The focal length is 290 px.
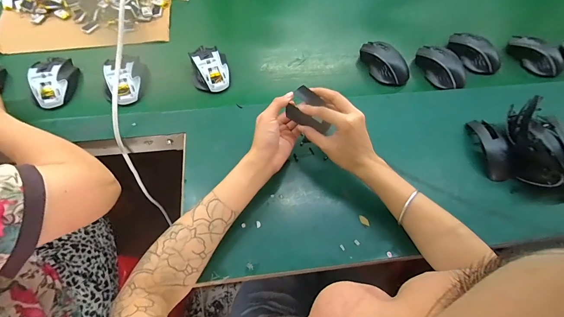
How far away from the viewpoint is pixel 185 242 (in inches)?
14.36

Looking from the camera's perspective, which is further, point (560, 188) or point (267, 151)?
point (560, 188)

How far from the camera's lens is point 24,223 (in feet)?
1.03

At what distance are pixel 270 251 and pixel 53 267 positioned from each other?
40.8cm

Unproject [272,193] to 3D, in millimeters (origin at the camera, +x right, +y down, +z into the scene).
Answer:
(-15, 55, 458)

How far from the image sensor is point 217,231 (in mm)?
385

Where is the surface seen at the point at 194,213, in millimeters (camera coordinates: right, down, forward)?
(-115, 72, 383)

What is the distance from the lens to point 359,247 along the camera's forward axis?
16.65 inches

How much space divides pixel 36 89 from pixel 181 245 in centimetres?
41.8

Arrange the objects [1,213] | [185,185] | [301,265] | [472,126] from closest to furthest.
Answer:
[1,213], [301,265], [185,185], [472,126]

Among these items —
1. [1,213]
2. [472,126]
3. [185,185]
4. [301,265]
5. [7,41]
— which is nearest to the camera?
[1,213]

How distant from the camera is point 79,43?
614 mm

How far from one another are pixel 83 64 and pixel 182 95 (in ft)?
0.74

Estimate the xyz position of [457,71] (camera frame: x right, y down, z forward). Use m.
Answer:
(0.341, -0.169, 0.566)

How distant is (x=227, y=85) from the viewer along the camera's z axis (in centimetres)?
56.2

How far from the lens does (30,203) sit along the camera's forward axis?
0.32 metres

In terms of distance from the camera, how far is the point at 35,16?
64.0 cm

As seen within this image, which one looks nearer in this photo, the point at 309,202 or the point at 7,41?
the point at 309,202

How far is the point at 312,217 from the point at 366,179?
3.87 inches

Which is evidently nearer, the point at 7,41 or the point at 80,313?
the point at 80,313

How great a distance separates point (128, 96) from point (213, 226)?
32.0cm

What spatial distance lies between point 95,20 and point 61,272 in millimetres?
523

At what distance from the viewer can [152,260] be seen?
1.169 feet
